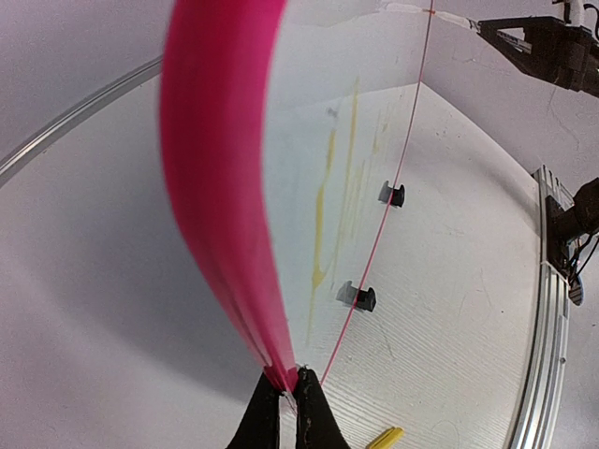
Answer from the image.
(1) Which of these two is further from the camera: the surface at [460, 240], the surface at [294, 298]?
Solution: the surface at [460, 240]
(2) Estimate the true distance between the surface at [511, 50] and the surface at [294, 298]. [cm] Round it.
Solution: 33 cm
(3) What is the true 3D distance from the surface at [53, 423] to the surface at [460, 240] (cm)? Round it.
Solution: 53 cm
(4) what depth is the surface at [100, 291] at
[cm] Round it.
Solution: 26 cm
